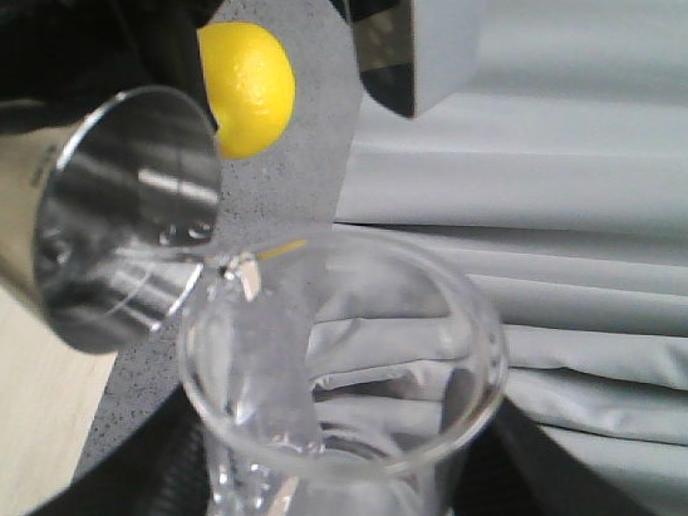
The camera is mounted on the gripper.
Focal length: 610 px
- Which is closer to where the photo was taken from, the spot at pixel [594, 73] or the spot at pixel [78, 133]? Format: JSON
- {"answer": "spot at pixel [78, 133]"}
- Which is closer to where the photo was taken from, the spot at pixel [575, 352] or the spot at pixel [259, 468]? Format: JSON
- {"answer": "spot at pixel [259, 468]"}
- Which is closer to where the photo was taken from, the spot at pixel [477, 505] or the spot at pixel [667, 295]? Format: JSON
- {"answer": "spot at pixel [477, 505]"}
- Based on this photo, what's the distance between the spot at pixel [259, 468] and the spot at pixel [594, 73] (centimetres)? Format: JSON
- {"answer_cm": 71.7}
